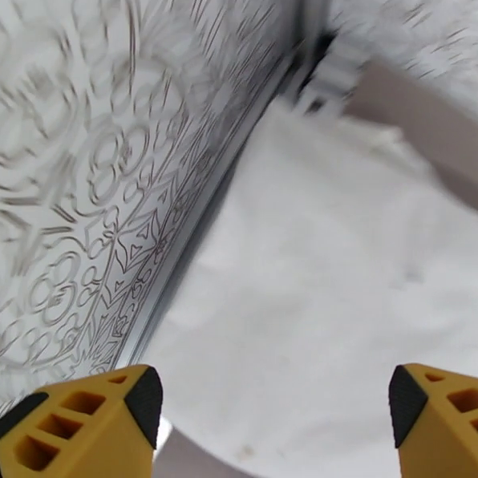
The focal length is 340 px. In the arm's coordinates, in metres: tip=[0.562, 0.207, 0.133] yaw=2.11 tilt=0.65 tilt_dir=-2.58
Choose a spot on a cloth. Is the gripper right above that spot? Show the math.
Cloth: at (338, 270)
Spot straight below the gripper: (268, 345)
Gap right in the picture ≈ 0.038 m
Gap up in the picture ≈ 0.040 m
Picture right, in the arm's axes = (cos(yaw), sin(yaw)) = (cos(2.11), sin(2.11)) = (-0.513, 0.858)
Picture up, in the arm's axes = (-sin(yaw), cos(yaw)) = (-0.858, -0.513)
Move = gap right · picture right + gap up · picture up = 0.038 · (-0.513, 0.858) + 0.040 · (-0.858, -0.513) = (-0.054, 0.012) m
Target = tip + move = (0.562, 0.207) + (-0.054, 0.012) = (0.508, 0.219) m
Distance to move = √((-0.054)² + 0.012²) = 0.055 m
Lined up (within 0.02 m)? 0.055 ≥ 0.02, so no
